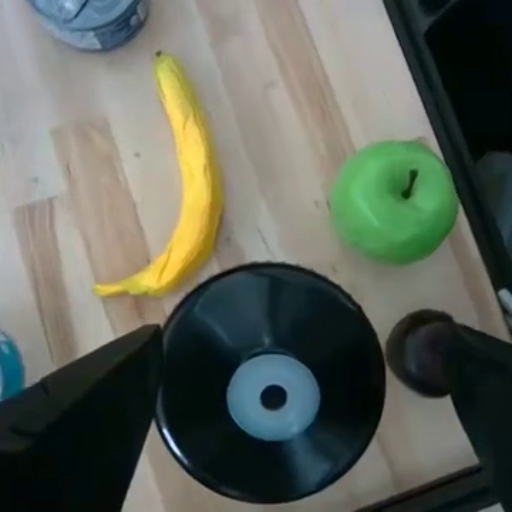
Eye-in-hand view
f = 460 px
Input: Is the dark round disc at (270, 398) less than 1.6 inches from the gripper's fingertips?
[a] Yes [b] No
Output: a
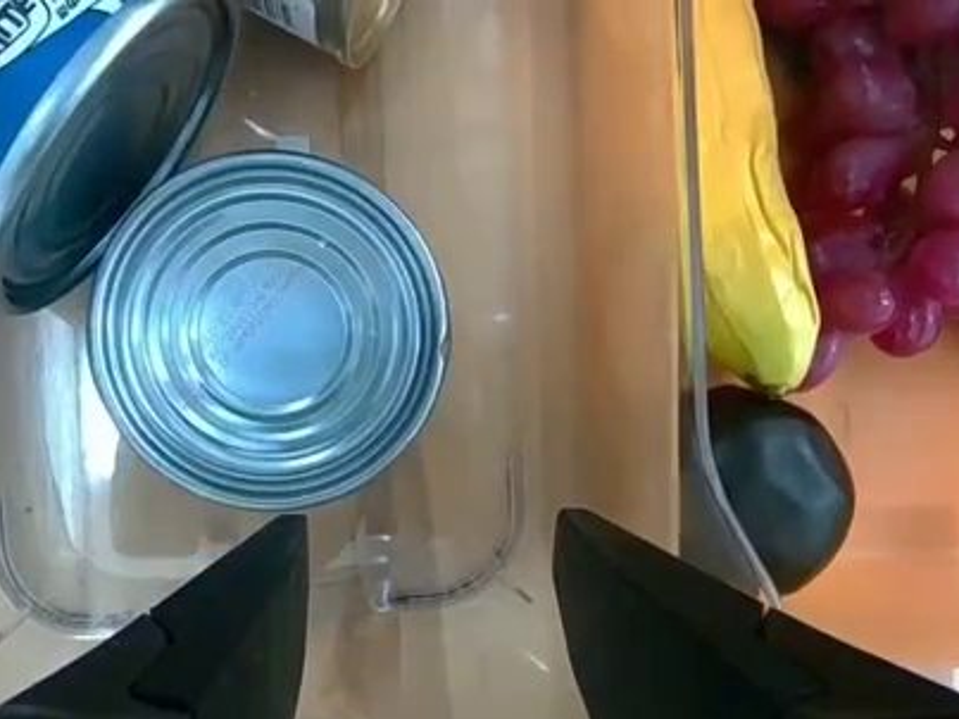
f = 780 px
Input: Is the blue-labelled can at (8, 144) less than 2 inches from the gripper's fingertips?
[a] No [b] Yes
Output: a
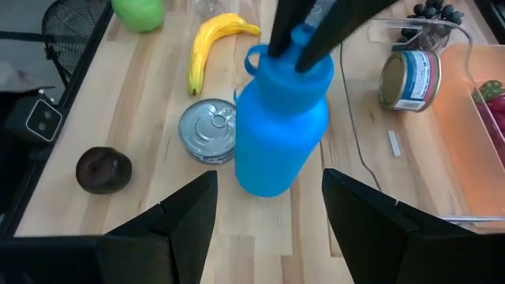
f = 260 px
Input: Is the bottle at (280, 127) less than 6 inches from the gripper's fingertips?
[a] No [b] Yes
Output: b
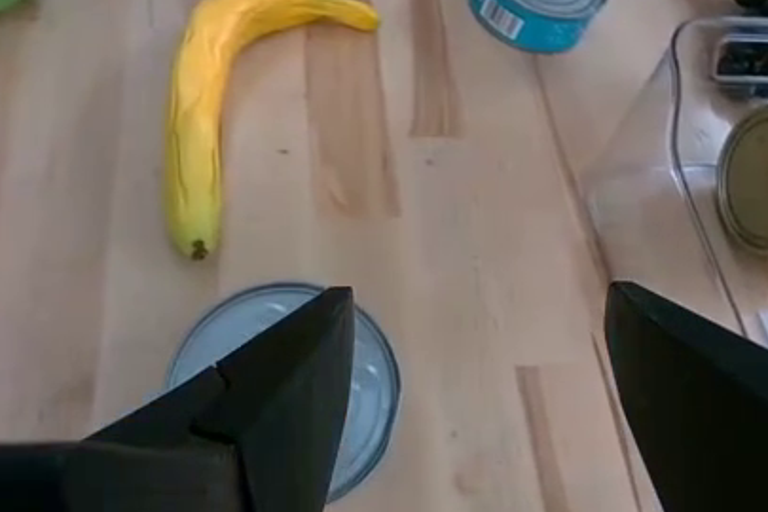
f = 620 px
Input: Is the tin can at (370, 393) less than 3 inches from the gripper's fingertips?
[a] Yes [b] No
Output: b
